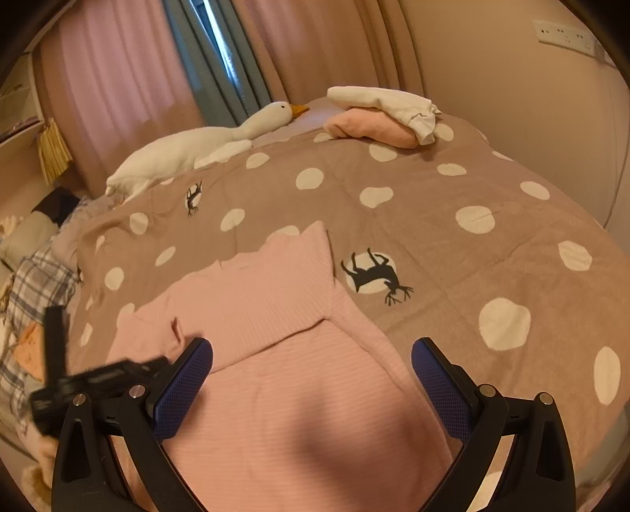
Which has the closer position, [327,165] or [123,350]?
[123,350]

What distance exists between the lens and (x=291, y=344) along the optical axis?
26.2 cm

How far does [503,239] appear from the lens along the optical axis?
269 millimetres

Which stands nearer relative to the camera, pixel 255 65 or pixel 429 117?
pixel 429 117

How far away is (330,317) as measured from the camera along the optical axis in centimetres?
27.0

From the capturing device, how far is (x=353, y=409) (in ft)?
0.64

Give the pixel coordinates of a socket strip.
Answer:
(567, 35)

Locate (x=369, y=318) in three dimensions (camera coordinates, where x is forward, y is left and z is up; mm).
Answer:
(260, -61, -53)

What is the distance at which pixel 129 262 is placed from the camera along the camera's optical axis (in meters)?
0.54

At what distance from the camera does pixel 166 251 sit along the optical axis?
0.54m

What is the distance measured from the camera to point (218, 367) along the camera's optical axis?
263 mm

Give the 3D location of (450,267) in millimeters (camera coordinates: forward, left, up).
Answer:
(272, -171, 4)

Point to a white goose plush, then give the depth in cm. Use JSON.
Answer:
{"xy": [205, 145], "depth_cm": 70.1}

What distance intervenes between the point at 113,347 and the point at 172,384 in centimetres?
44.4

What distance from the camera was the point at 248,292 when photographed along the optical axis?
0.34 m

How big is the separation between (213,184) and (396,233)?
486 millimetres

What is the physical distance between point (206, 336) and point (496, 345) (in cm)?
35.1

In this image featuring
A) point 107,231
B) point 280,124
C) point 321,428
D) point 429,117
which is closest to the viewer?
point 321,428

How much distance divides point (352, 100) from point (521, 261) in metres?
0.50
